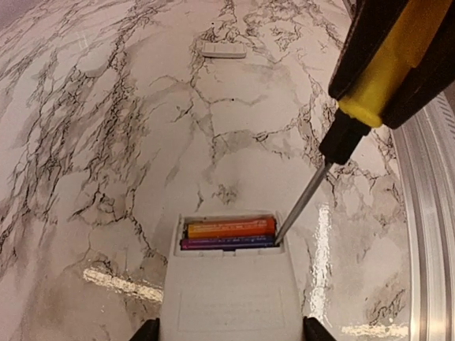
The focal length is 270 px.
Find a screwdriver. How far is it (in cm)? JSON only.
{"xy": [386, 78], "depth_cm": 6.8}
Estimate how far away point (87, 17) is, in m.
0.334
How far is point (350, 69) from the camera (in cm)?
6.7
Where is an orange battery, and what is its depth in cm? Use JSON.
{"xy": [256, 226], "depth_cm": 12.3}
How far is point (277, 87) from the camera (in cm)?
24.6
